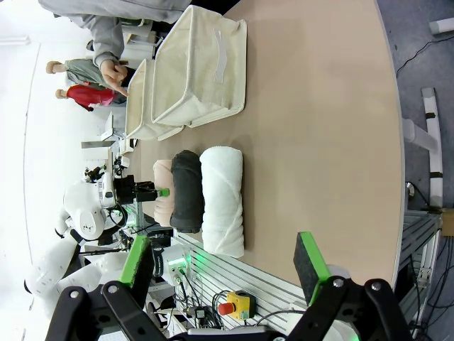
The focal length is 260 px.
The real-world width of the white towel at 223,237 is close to 7 cm.
